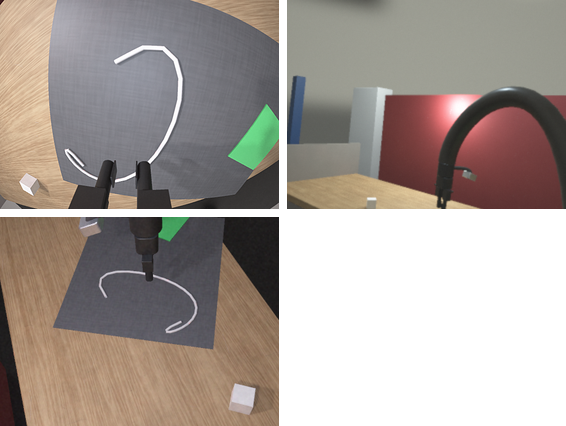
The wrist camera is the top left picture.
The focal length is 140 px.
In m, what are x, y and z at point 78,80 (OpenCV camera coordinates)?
(-0.077, -0.030, 0.166)

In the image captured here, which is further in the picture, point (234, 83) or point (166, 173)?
point (166, 173)

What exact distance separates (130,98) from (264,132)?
0.24 m

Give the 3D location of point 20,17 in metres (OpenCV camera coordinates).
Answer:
(-0.185, -0.135, 0.133)

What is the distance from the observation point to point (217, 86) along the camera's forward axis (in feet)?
0.53

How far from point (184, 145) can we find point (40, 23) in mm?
268

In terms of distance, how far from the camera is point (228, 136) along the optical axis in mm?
185

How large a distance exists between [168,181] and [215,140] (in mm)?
109

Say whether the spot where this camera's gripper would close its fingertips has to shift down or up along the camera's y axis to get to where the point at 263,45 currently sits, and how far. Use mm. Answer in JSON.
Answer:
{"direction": "up", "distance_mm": 146}

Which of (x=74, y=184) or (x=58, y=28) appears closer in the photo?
(x=58, y=28)

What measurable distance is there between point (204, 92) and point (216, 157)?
0.12m

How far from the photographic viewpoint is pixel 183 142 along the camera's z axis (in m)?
0.19

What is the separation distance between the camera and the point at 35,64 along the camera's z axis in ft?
0.52

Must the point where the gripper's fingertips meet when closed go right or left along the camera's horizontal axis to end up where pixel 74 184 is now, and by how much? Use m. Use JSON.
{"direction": "left", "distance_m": 0.120}

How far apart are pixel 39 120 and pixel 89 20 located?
0.17m

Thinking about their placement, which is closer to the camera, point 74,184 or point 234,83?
point 234,83

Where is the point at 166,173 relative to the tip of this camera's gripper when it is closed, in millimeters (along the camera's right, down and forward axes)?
(57, 52, 80)

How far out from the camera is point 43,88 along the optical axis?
0.17 metres

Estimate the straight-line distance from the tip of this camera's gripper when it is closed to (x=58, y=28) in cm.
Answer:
18.3

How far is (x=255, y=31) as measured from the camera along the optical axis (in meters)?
0.13

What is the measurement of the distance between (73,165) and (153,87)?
19.3cm

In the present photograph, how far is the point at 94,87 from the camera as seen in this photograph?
0.17 meters

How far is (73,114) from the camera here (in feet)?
0.60

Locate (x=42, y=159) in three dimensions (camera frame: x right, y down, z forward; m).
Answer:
(-0.194, 0.111, 0.221)

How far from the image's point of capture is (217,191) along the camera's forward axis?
0.766ft
